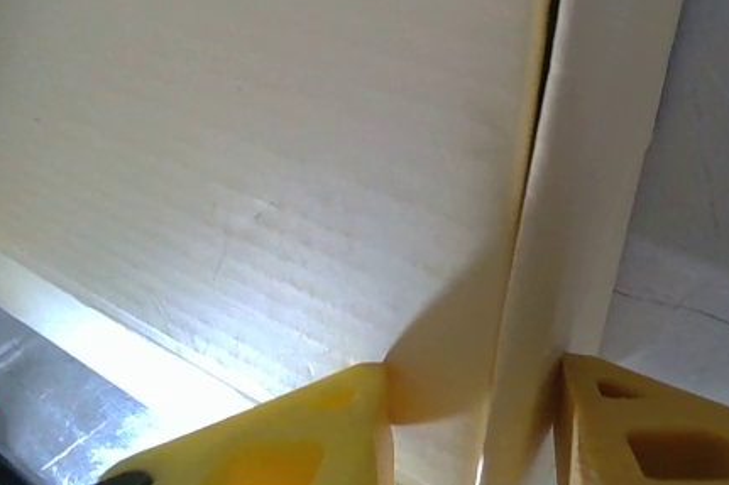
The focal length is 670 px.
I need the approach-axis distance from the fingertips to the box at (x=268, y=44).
Looks like 3.1 centimetres.
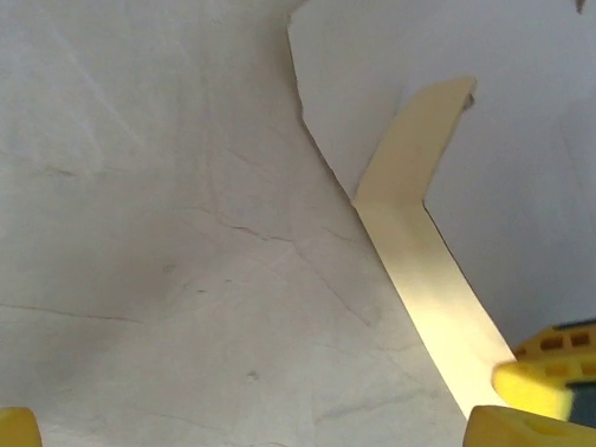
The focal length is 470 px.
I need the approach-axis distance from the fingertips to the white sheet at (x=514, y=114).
Looks like 18.6 centimetres.
